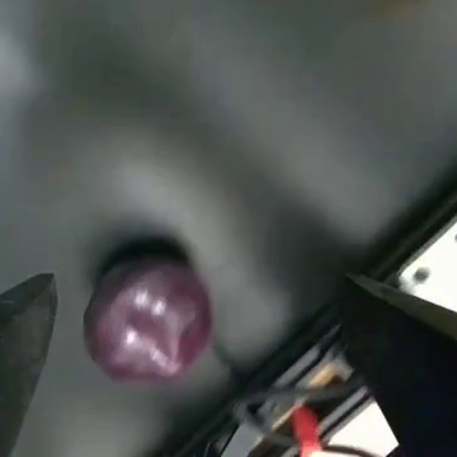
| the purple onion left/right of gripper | left |
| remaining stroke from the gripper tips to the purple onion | 72 mm |
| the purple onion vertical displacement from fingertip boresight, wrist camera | 55 mm down |
